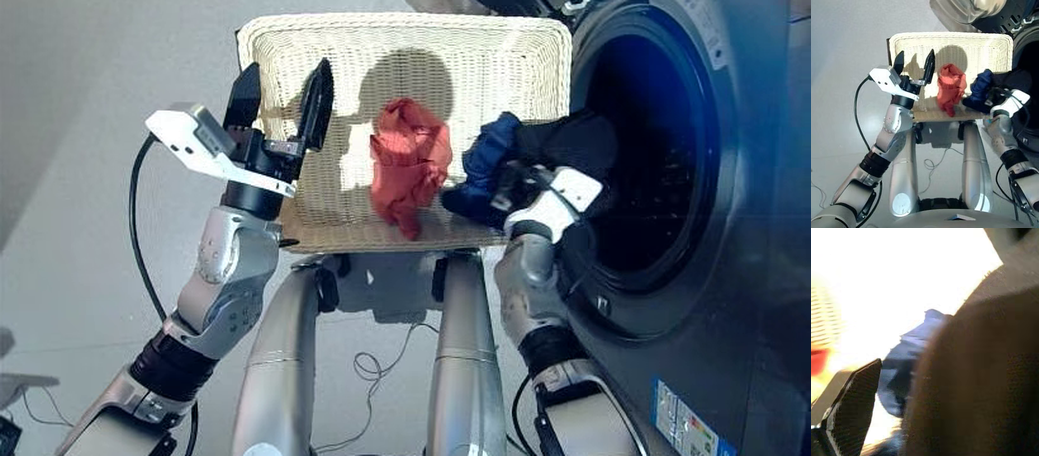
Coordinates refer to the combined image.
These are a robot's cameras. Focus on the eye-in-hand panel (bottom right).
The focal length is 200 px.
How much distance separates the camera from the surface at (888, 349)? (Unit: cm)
19

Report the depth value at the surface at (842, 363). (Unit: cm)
19

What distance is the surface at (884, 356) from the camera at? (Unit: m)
0.19

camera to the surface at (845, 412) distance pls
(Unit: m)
0.08

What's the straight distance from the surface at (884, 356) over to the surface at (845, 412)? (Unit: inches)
4

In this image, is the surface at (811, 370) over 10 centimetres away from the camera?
yes

